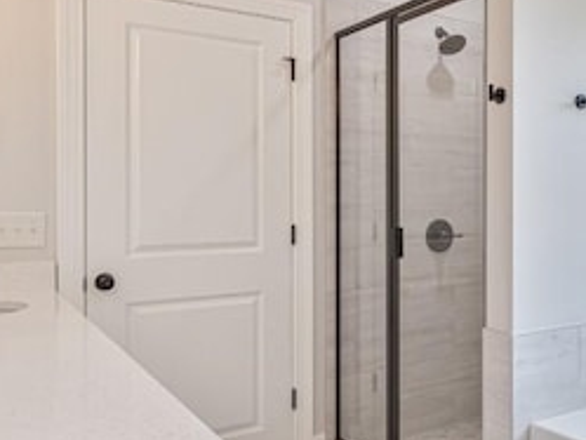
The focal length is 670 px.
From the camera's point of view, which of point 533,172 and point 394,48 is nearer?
point 533,172

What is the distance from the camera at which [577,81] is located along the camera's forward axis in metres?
2.01

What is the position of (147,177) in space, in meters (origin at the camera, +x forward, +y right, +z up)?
(2.75, -0.51, 0.16)

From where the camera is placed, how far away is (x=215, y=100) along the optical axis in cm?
284

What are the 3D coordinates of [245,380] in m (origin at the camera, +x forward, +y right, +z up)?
(2.94, -0.16, -0.66)

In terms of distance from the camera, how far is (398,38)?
277 centimetres

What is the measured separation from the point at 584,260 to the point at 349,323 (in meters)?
1.26

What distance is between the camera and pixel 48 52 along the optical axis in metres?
2.60

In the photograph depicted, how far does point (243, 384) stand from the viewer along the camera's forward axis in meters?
2.93

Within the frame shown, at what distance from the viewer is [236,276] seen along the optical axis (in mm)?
2900

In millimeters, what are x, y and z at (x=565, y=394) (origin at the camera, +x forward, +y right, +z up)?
(2011, 871, -561)

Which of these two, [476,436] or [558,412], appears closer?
[558,412]

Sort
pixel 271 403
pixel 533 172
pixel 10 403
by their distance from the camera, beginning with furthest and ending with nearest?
pixel 271 403
pixel 533 172
pixel 10 403

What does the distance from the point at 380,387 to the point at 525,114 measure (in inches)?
57.7

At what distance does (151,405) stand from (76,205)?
5.27ft

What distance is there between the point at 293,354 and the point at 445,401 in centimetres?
70

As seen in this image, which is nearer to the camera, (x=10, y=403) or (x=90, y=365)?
(x=10, y=403)

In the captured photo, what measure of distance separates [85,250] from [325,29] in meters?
1.33

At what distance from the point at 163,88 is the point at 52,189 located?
0.54 m

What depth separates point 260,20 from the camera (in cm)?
289

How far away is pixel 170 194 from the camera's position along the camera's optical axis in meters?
2.79

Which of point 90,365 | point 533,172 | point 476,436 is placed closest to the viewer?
point 90,365

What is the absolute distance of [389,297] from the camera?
9.36 ft
